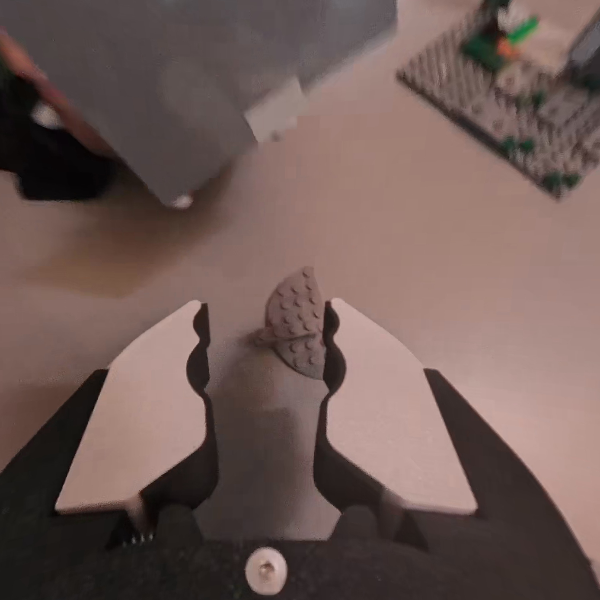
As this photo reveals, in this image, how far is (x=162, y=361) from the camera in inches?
3.56

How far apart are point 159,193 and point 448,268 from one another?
16.5 centimetres

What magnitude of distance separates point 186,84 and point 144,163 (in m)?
0.021

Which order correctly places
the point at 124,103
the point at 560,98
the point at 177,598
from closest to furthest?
the point at 177,598 → the point at 124,103 → the point at 560,98

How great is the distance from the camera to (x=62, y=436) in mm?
67

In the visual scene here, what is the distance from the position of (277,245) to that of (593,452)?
0.190m

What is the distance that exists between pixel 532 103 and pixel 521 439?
203 millimetres

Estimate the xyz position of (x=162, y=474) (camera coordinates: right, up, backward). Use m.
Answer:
(-0.026, -0.033, -0.061)

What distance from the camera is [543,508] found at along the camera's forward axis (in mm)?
63

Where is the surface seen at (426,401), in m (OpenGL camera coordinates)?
(0.029, -0.025, -0.084)

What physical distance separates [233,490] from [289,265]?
12.2cm

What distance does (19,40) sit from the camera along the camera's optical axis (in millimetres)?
64

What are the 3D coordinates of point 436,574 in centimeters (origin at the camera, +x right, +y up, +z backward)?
(1.9, -3.9, -4.8)

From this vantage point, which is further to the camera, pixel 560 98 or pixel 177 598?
pixel 560 98

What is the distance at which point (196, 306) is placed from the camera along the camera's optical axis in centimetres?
11.6

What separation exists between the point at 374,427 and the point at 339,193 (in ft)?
0.558

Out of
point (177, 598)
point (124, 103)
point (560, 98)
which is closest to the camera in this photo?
point (177, 598)

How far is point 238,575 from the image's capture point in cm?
4.6

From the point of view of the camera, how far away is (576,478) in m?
0.175

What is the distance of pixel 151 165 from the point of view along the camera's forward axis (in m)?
0.092

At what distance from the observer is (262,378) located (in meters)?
0.179

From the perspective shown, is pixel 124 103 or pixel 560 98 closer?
pixel 124 103
